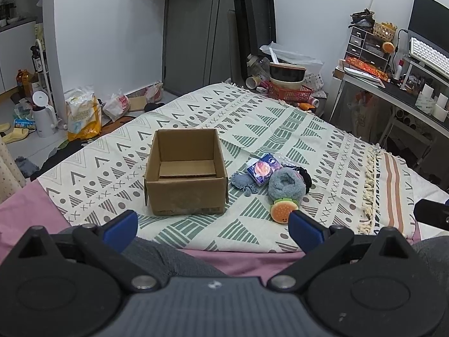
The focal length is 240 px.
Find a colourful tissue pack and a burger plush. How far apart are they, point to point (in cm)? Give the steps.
Colourful tissue pack: pixel (263, 169), depth ≈ 56.1 cm
Burger plush: pixel (284, 208), depth ≈ 47.5 cm
Gap in the image plane ≈ 8.3 cm
Depth gap = 56.1 - 47.5 = 8.6 cm
Straight-line distance = sqrt(gap in the image plane^2 + depth gap^2) = sqrt(8.3^2 + 8.6^2) = 12.0 cm
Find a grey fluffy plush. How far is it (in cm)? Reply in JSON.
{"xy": [285, 183], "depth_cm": 51.6}
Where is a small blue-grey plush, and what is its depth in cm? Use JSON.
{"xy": [242, 182], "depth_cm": 56.4}
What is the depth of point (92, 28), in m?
1.24
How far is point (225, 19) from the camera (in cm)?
142.1
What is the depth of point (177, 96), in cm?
196.8
